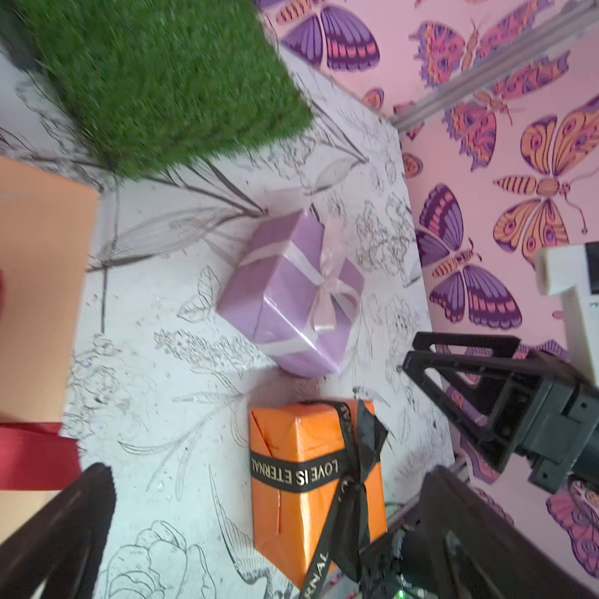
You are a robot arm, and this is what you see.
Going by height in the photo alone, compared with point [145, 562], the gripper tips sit higher.
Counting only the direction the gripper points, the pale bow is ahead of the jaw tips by 10.7in.
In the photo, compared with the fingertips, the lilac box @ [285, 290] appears higher.
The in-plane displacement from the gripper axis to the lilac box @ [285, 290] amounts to 0.6in to the right and 2.3in down.
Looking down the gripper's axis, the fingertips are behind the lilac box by 9.3in.
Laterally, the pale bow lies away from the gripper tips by 2.4in to the right.
